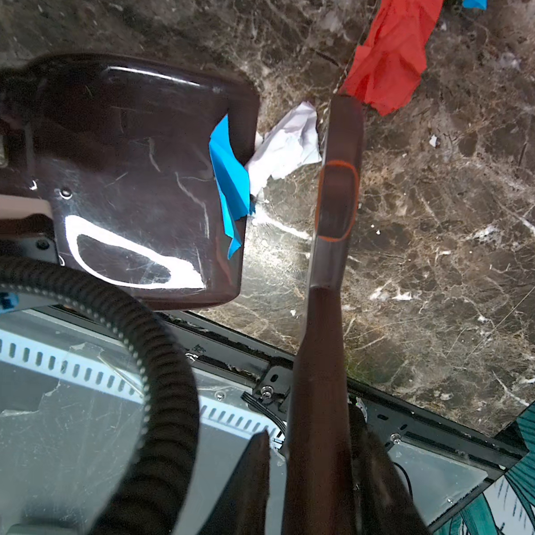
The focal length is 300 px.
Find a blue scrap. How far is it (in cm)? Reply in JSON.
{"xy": [229, 181], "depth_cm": 23.4}
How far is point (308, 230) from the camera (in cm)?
26.2
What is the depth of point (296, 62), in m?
0.208
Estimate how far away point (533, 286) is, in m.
0.309
